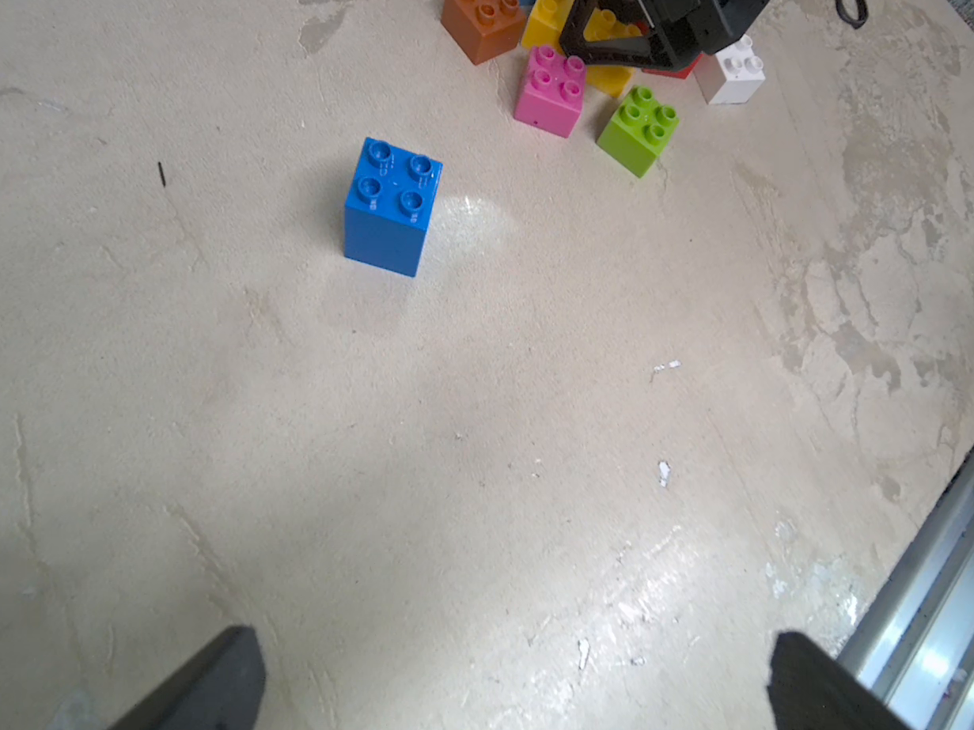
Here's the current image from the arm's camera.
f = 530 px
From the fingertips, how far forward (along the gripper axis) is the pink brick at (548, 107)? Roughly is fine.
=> about 9in
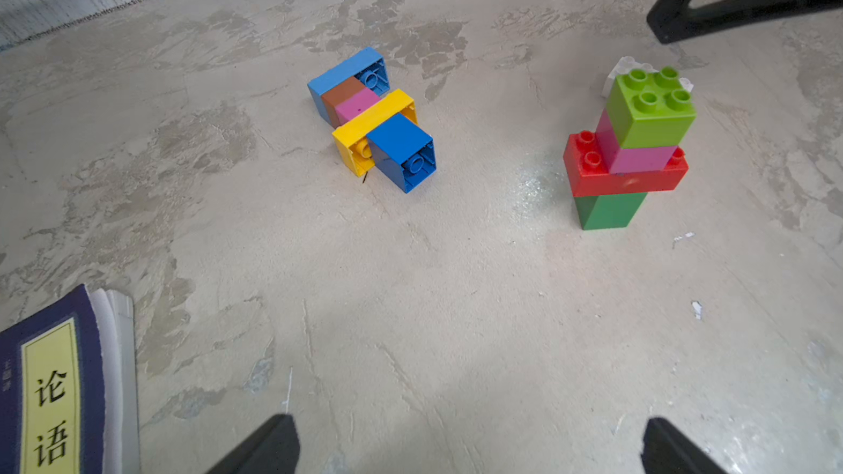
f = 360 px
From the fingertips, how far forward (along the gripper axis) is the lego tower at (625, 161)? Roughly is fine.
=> about 5in
